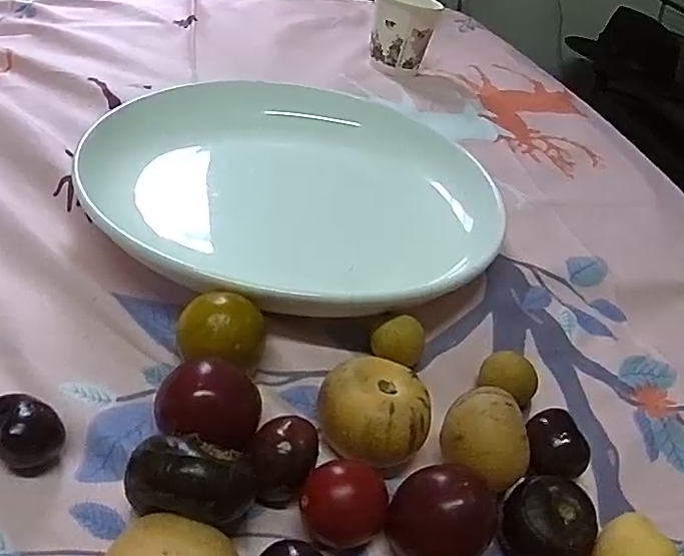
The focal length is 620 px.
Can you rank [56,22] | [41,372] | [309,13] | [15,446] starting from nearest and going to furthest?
1. [15,446]
2. [41,372]
3. [56,22]
4. [309,13]

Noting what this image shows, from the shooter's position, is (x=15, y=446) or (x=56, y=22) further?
(x=56, y=22)

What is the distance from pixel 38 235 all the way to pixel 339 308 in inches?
6.97

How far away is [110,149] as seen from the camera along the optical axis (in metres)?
0.361

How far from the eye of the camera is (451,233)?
377mm

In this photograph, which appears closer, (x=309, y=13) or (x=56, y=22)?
(x=56, y=22)

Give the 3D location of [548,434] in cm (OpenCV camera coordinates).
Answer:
(9.2, 6.2, 25.0)

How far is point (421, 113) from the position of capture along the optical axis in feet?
1.779

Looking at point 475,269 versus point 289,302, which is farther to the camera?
point 475,269

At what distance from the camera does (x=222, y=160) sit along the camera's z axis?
0.403 m

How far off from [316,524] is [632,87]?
4.368 ft

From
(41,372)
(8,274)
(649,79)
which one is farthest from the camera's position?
(649,79)

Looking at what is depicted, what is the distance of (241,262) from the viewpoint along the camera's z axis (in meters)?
0.321

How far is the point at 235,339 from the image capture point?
24.5 centimetres

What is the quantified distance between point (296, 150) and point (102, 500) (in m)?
0.293

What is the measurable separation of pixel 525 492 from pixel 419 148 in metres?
0.275

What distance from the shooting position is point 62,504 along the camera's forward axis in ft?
0.648

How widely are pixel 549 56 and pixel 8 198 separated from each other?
1.444 m

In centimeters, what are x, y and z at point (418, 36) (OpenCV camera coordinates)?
(8.9, -24.6, 59.8)

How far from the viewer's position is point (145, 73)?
1.757ft

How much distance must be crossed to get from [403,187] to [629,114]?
42.34 inches

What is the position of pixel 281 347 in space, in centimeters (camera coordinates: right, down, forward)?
(-2.8, 3.2, 28.2)

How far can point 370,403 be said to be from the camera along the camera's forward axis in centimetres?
22.9
